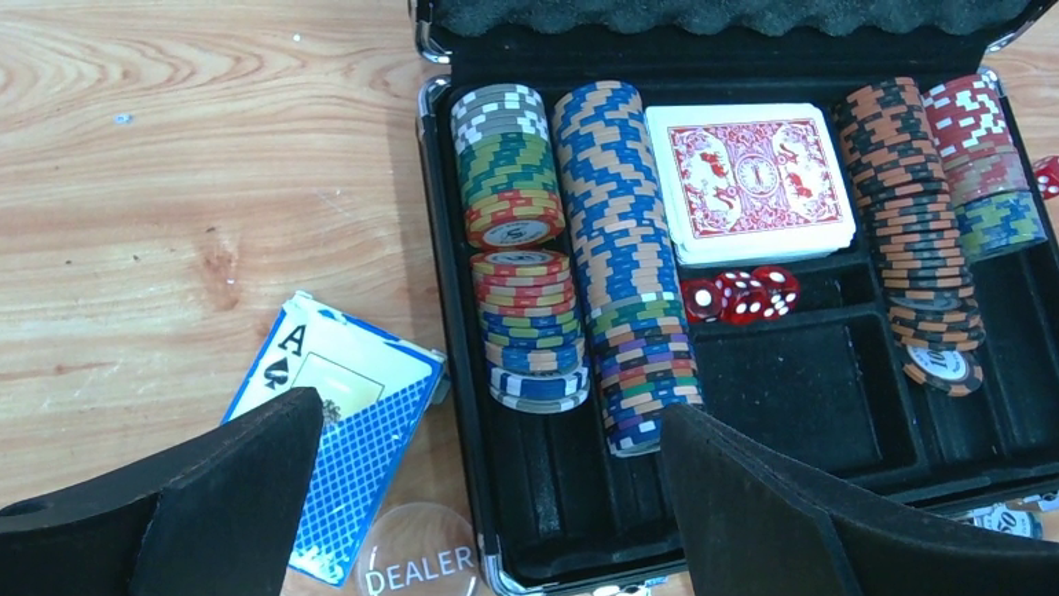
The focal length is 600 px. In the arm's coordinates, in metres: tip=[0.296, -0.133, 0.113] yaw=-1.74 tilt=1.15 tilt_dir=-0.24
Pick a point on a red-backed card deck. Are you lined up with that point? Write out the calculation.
Red-backed card deck: at (746, 158)
Spot straight below the gripper: (451, 441)
Offset right in the picture ≈ 0.125 m
Offset up in the picture ≈ 0.129 m
Picture right, in the arm's axes = (cos(yaw), sin(yaw)) = (cos(-1.74), sin(-1.74)) = (-0.168, -0.986)
Picture up, in the arm's axes = (-sin(yaw), cos(yaw)) = (0.986, -0.168)
Move = offset right · picture right + offset up · picture up = 0.125 · (-0.168, -0.986) + 0.129 · (0.986, -0.168) = (0.106, -0.145) m
Target = tip + move = (0.296, -0.133) + (0.106, -0.145) = (0.402, -0.278) m
Distance to move = √(0.106² + (-0.145)²) = 0.180 m
Lined up (within 0.02 m)? 0.180 ≥ 0.02, so no
